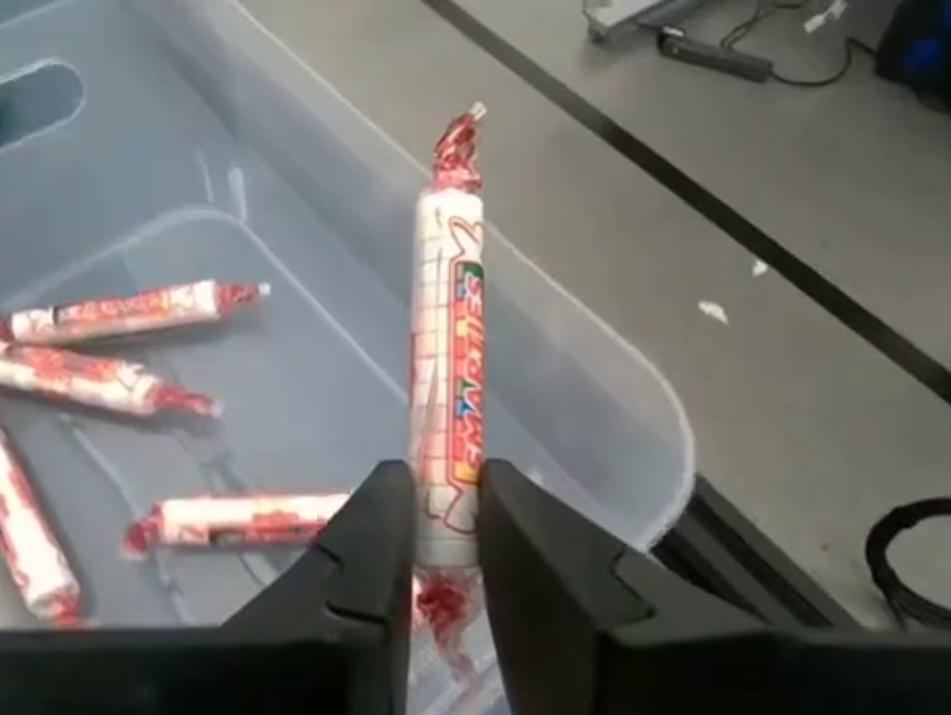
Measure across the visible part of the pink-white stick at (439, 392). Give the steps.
True size ~ 1.1 cm
Edges: (411, 392), (483, 393)
Size in pixels = sqrt((483 - 411)**2 + (393 - 392)**2) = 72 px
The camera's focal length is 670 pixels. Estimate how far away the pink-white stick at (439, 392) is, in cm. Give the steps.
Distance from the camera = focal length * true size / size in pixels = 670 * 1.1 / 72 = 10.2 cm
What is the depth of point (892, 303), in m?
1.418
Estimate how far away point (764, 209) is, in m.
1.529
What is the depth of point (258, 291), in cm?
21.8
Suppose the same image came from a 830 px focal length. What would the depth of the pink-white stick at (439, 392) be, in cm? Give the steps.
Distance from the camera = focal length * true size / size in pixels = 830 * 1.1 / 72 = 12.7 cm
